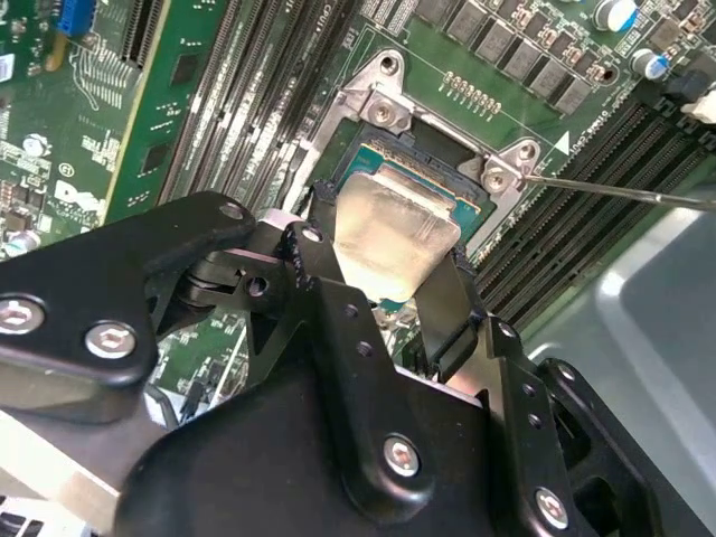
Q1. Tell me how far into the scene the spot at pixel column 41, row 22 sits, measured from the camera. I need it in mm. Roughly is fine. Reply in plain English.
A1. The depth is 115 mm.

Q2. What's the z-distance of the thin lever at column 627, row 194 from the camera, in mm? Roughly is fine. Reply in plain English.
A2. Approximately 114 mm.

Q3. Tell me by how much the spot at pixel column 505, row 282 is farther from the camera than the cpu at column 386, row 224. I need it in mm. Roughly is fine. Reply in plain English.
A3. 38 mm more distance.

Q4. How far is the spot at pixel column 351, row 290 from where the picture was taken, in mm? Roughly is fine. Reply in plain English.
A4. Maybe 94 mm.

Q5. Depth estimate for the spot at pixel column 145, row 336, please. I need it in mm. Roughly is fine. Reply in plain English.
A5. Depth: 64 mm.

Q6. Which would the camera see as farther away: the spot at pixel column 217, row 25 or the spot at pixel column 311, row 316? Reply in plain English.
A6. That's the spot at pixel column 217, row 25.

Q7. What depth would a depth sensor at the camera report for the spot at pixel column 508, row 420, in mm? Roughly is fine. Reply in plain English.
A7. It's about 82 mm away.

